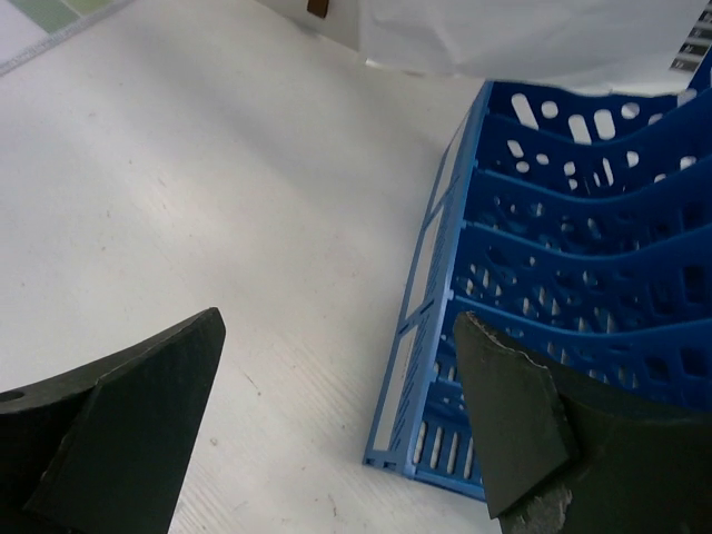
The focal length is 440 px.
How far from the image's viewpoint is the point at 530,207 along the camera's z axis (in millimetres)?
332

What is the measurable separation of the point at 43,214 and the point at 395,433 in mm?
344

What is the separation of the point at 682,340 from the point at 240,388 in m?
0.299

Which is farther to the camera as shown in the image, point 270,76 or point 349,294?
point 270,76

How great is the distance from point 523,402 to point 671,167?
0.334 meters

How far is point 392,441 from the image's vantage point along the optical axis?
270 mm

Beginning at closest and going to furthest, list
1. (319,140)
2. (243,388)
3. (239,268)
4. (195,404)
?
(195,404) < (243,388) < (239,268) < (319,140)

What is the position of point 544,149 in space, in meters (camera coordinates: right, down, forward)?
(0.151, -0.099, 0.347)

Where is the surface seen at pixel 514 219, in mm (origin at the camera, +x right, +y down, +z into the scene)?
(127, -43, 349)

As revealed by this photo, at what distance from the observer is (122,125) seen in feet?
1.358

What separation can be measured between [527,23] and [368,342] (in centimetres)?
25.7

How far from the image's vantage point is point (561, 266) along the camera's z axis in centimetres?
30.3

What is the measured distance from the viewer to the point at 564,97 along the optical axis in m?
0.354

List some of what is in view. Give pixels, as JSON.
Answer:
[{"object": "rack", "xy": [579, 256]}]

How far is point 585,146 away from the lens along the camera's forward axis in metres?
0.337

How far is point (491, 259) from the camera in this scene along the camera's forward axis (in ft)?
1.047

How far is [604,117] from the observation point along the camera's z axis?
1.218 ft

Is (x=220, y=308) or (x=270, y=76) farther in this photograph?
(x=270, y=76)
